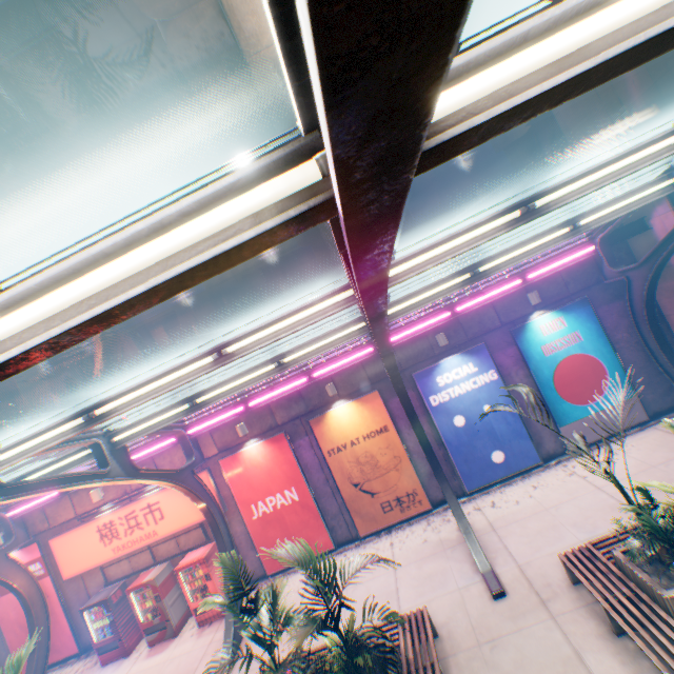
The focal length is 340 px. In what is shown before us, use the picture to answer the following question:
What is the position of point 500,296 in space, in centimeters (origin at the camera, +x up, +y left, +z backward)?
(124, -503, -1034)

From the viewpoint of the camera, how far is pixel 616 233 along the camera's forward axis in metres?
10.2

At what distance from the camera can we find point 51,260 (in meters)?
12.6

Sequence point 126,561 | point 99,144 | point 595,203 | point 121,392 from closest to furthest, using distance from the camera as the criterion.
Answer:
point 121,392, point 99,144, point 595,203, point 126,561

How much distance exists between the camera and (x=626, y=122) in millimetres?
9289

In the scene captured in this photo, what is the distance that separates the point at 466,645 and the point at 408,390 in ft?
21.5

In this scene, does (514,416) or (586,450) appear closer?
(586,450)

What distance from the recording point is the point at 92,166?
1149 centimetres

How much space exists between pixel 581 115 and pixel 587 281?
515cm

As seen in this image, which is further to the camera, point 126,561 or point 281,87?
point 126,561

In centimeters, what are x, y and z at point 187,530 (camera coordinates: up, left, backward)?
(-699, 539, -1219)

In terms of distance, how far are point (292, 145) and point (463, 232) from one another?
4.14 m

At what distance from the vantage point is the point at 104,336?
5031cm

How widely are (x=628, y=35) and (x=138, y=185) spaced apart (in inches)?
551

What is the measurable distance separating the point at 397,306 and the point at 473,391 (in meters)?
5.43

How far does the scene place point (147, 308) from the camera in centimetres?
155

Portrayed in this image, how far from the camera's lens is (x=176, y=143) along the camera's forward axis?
1179 centimetres

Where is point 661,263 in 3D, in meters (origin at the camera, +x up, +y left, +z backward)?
(1.84, -8.19, -8.49)

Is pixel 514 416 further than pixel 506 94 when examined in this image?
Yes

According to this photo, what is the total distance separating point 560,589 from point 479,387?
561 cm

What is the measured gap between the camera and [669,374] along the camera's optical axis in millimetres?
9703

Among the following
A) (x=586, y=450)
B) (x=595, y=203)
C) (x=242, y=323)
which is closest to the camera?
(x=586, y=450)

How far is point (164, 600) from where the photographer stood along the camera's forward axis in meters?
11.2
